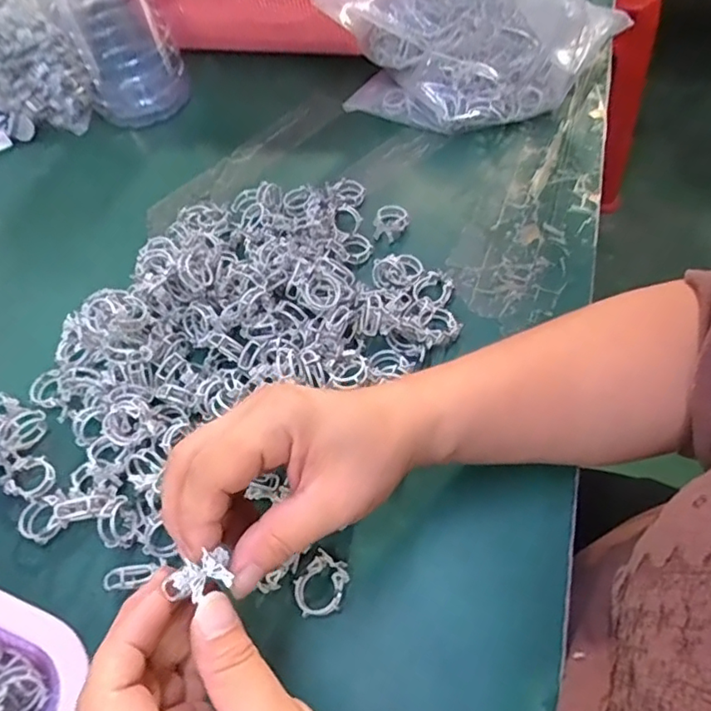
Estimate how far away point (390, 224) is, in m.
0.434
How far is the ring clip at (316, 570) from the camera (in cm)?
29.5
